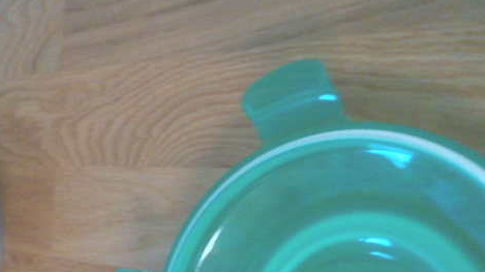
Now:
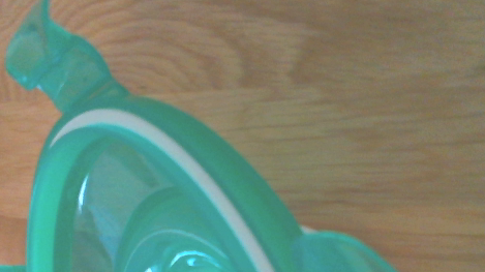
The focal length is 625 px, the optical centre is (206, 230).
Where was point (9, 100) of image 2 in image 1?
[104, 164]
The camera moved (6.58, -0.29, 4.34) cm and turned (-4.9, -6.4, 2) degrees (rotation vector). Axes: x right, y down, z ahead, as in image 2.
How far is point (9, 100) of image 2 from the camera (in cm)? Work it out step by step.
In image 1: (104, 164)
Lens distortion: small
Corrected for the turn = (104, 164) rotated by (4.9, 6.4, -2) degrees = (171, 113)
Parallax in x = 171 − 9 = 162 px
Pixels from centre = 171 − 206 = -35 px
Depth = (focal length × move right − pixels from centre × move ahead) ÷ parallax = (625 × 6.58 − (-35) × 4.34) ÷ 162 = (4112.5 − (-151.9)) ÷ 162 = 4264.4 ÷ 162 = 26.3 cm
